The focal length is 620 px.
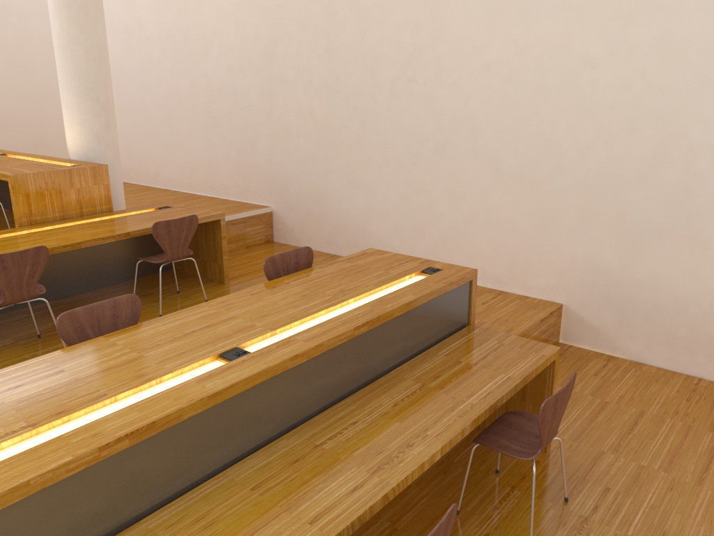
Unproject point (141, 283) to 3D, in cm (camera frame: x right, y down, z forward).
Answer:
(-181, 13, 520)

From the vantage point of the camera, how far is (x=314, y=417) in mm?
2534

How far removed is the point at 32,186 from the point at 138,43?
11.2ft

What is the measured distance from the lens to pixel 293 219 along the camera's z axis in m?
6.33

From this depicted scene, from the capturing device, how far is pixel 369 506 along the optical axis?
6.57ft

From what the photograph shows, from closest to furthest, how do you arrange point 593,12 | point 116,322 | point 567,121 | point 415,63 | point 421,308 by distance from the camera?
1. point 116,322
2. point 421,308
3. point 593,12
4. point 567,121
5. point 415,63

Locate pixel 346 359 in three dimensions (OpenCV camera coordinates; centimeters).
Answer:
(-4, 39, 267)

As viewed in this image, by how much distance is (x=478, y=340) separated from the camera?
130 inches

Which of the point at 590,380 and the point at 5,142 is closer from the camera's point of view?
the point at 590,380

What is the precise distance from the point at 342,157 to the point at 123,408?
4.08 metres

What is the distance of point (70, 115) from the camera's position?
17.3ft

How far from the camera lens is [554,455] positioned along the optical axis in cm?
332

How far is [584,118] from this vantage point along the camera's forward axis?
4293mm

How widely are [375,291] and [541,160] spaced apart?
2100 mm

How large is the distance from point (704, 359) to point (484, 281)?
65.6 inches

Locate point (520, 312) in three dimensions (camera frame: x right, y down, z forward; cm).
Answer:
(120, 32, 452)

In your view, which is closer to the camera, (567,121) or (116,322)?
(116,322)

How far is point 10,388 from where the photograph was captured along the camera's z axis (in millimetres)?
2124

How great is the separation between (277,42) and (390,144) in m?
1.62

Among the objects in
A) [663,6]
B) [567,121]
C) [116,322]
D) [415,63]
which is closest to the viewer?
[116,322]

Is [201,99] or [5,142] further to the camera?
[5,142]

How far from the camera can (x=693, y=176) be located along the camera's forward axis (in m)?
3.95

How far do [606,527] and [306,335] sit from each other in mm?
1615
